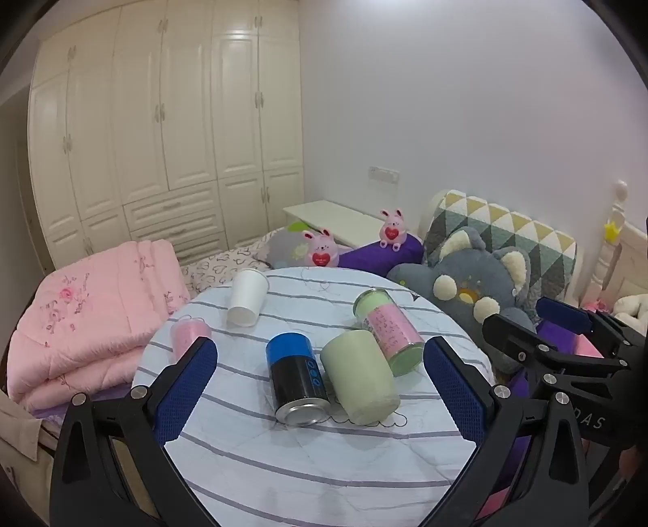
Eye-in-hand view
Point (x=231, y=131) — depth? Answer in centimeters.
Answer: It's 165.4cm away.
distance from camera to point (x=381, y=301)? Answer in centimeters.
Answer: That's 37.8cm.
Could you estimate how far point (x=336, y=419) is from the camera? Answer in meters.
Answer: The camera is 0.266m from point (x=336, y=419).
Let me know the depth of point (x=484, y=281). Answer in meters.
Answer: 0.711m.
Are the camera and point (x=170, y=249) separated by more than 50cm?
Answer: yes
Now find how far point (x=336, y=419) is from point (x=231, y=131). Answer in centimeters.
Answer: 198.9cm or so.
